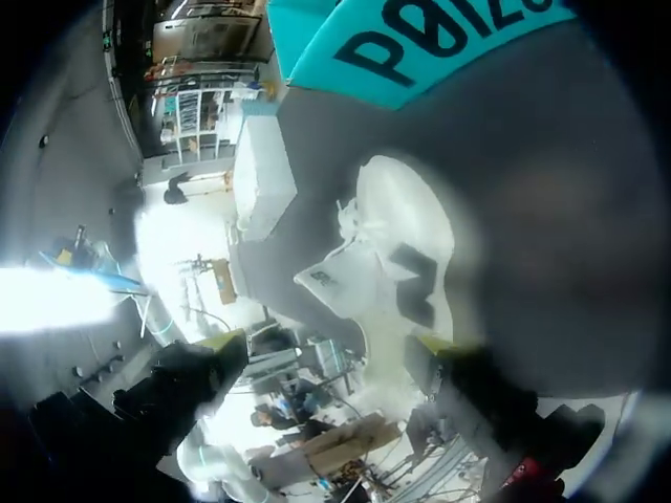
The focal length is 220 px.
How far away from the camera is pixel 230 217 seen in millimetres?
4487

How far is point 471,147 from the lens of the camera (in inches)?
6.99

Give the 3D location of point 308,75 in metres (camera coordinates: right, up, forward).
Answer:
(-0.019, 0.172, 0.162)

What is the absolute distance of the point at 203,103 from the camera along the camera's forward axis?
255.7cm

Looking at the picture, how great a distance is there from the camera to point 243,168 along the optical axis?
2.080ft

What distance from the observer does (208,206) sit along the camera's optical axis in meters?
4.303

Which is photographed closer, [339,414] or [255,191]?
[255,191]

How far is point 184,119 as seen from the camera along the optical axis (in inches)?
104.69

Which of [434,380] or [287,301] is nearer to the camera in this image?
[434,380]

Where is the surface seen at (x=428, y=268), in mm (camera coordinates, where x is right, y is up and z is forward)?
(113, -16, 232)

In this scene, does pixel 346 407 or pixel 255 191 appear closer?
pixel 255 191

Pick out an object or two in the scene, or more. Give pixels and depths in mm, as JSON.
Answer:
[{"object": "shoe", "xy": [390, 267], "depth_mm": 225}]

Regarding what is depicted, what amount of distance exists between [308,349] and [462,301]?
6.563 ft

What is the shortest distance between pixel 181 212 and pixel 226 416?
14.415 ft

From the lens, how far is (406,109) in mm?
231

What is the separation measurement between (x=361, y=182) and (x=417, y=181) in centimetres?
7.2

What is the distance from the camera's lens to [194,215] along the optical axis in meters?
4.128

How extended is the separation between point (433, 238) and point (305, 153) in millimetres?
374
